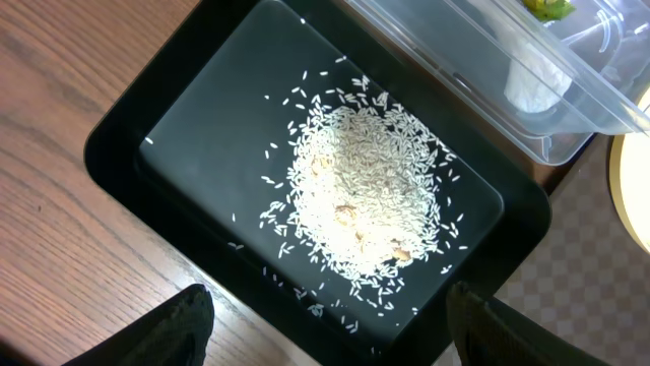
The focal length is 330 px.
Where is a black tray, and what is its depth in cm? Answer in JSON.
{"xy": [193, 106], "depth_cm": 24.5}
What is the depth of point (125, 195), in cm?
21.9
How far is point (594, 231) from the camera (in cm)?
26.0
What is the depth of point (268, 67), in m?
0.245
